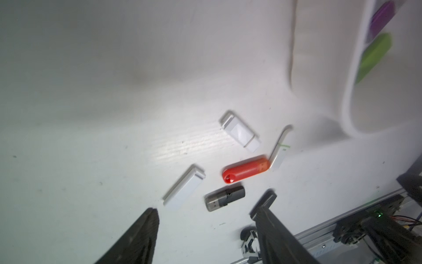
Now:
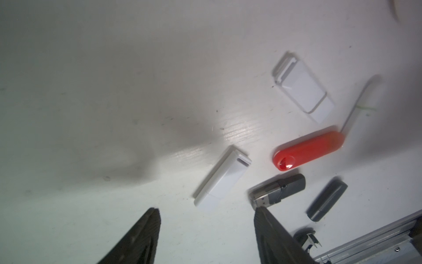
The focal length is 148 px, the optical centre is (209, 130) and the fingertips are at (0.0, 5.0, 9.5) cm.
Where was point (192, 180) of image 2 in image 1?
[162, 187]
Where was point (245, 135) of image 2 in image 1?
[202, 158]
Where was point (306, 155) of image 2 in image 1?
[245, 173]
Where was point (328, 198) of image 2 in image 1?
[263, 204]
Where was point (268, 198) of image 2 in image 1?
[218, 202]
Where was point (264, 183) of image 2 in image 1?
[216, 191]
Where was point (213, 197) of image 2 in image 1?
[177, 200]
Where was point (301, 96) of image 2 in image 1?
[238, 136]
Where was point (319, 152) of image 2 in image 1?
[254, 172]
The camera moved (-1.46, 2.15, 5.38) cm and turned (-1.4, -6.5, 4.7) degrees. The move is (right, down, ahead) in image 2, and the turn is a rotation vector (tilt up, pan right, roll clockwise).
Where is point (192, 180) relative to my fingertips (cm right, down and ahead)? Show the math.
Match in image 1: (162, 187)
Lens distortion: small
Corrected for the turn = (162, 187) rotated by (1.4, 6.5, -4.7) degrees = (185, 184)
Shift in x = 185 - 192 = -7 px, too small to triangulate
Depth by eye ≈ 12.1 cm
Right of the camera ≈ -1.4 cm
Down from the camera ≈ 3.8 cm
From the fingertips = (right, down, depth) - fingertips = (-1.4, 3.8, 12.1) - (0.0, 5.0, 9.5) = (-1.4, -1.2, 2.6) cm
Between the fingers? no
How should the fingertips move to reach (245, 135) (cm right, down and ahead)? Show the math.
Match in image 1: (202, 158)
Lens distortion: small
Corrected for the turn = (202, 158) rotated by (1.4, 6.5, -4.7) degrees = (221, 154)
Shift in x = 221 - 245 = -24 px
Pixels from centre = 221 - 209 = 12 px
Depth = (focal length × move right - pixels from centre × move ahead) / shift = (148 × (-1.46) - 12 × 5.38) / (-24) = (-216.08 - 64.56) / (-24) = -280.64 / (-24) = 11.7 cm
Right of the camera = (x - centre x) × depth / focal length = (245 - 209) × 11.7 / 148 = 2.8 cm
Down from the camera = (y - centre y) × depth / focal length = (135 - 130) × 11.7 / 148 = 0.4 cm
From the fingertips = (right, down, depth) - fingertips = (2.8, 0.4, 11.7) - (0.0, 5.0, 9.5) = (2.8, -4.6, 2.2) cm
Between the fingers? no
